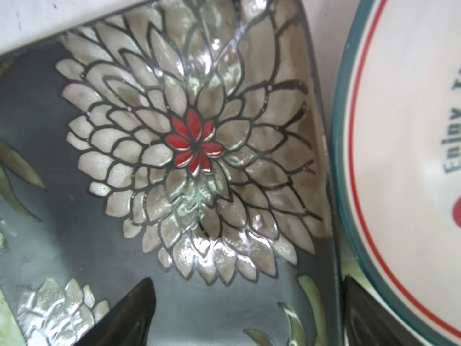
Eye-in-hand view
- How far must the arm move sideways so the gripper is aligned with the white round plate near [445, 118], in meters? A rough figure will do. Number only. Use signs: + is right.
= 0.07
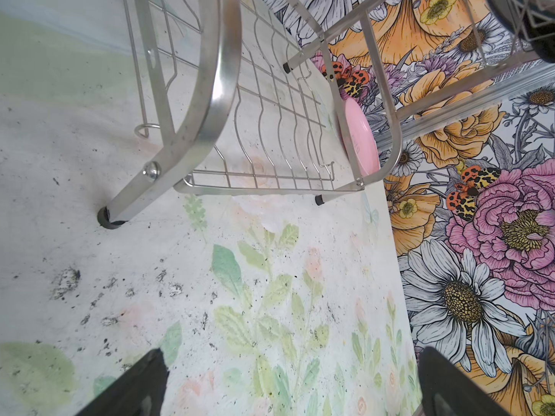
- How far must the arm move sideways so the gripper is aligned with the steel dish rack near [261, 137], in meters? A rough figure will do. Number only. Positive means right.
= -0.04
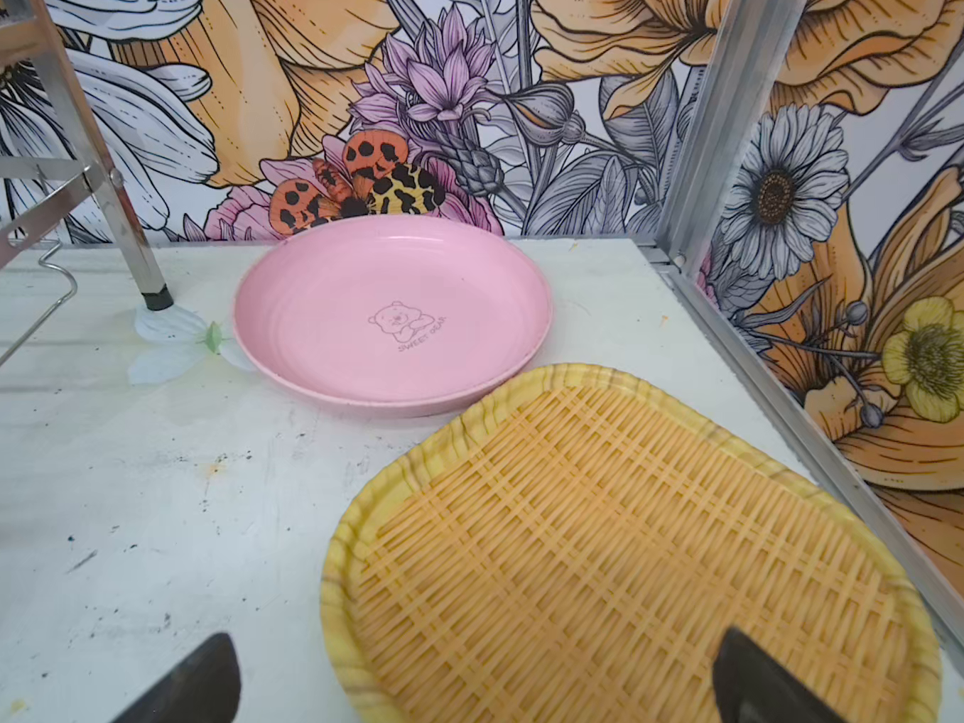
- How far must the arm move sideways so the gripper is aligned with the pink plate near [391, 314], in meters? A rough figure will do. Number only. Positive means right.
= -0.05
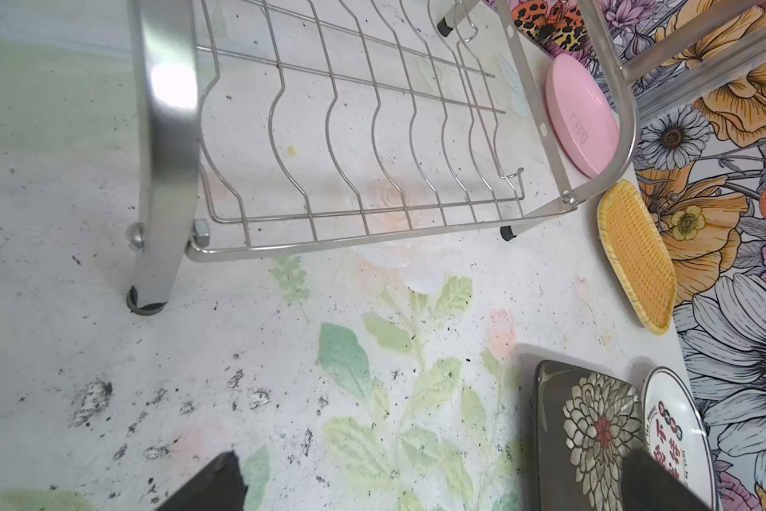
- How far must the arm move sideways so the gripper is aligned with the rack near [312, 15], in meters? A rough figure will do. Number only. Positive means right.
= -0.09
